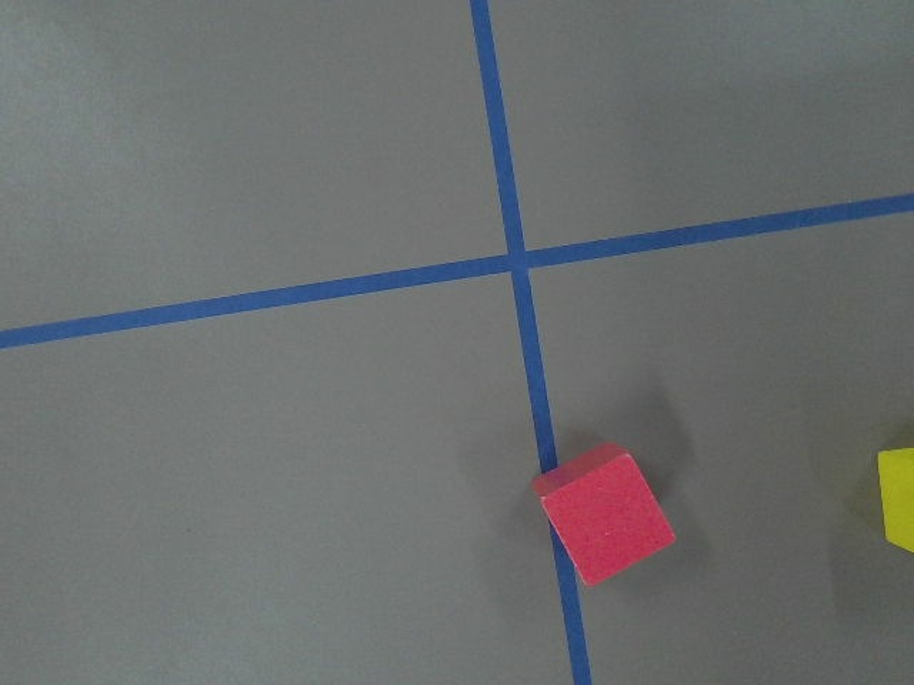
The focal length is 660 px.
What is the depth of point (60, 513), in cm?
38.0
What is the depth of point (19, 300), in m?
0.381
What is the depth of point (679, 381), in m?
0.379
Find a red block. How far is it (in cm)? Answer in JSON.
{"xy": [604, 513], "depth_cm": 33.5}
